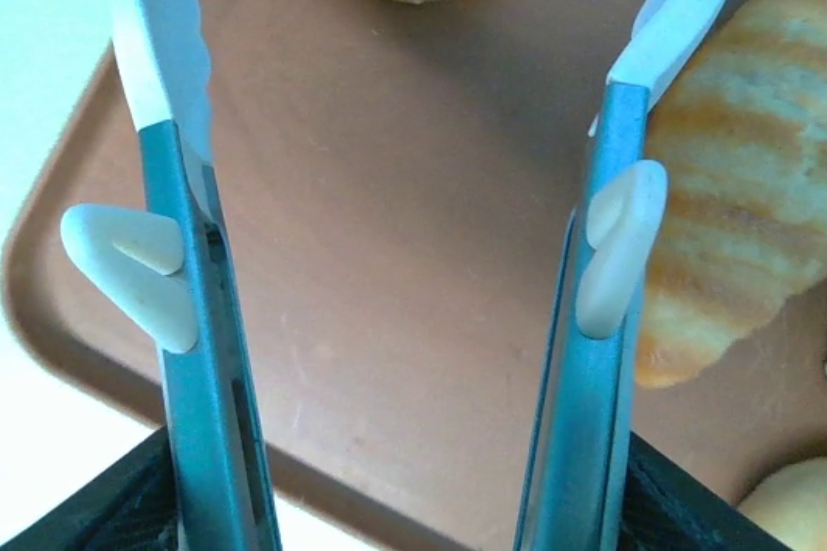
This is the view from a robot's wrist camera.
To centre the striped roll in the shot, which way should the camera pan, right or left? Right.
Panning which way, left or right, would carry the striped roll out of view before it ever reaches the centre? Left.
